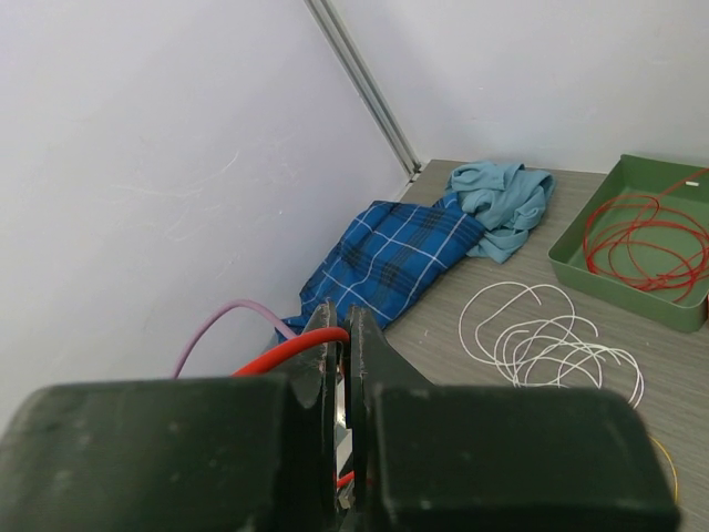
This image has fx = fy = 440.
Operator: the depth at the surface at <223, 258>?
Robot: 77.3 cm
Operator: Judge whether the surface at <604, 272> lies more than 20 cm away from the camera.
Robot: yes
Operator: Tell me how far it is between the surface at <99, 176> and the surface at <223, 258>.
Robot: 23.4 cm
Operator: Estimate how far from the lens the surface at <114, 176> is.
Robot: 63.0 cm
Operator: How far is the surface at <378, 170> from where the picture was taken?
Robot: 95.3 cm
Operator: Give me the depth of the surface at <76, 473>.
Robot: 3.0 cm
